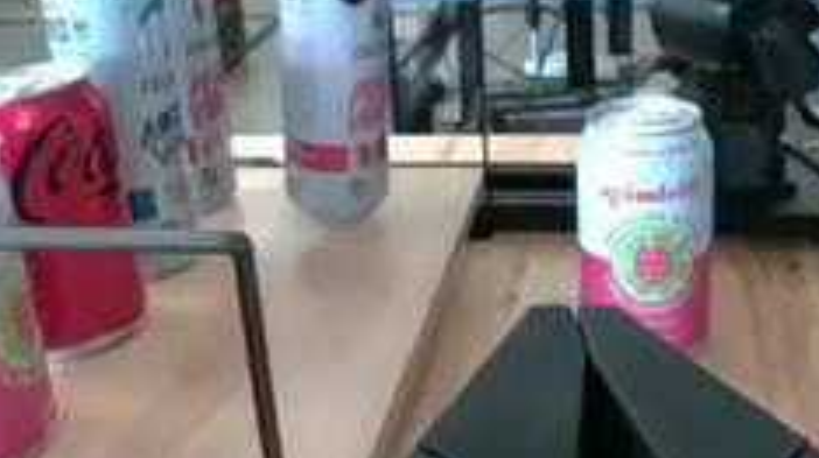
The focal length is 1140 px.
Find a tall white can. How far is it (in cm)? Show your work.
Position in the image: (334, 33)
Opposite edges: (285, 80), (386, 80)
Span in the image = 386 − 285 = 101 px
Physical span ≈ 5.4 cm
Depth = focal length × physical span ÷ span in the image = 1140 × 5.4 ÷ 101 = 61.0 cm
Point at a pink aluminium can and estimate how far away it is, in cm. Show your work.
Position in the image: (645, 148)
Opposite edges: (579, 222), (712, 222)
Span in the image = 712 − 579 = 133 px
Physical span ≈ 6.3 cm
Depth = focal length × physical span ÷ span in the image = 1140 × 6.3 ÷ 133 = 54.0 cm
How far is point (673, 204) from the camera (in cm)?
53.0
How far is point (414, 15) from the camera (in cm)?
206.8
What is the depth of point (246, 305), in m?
0.30
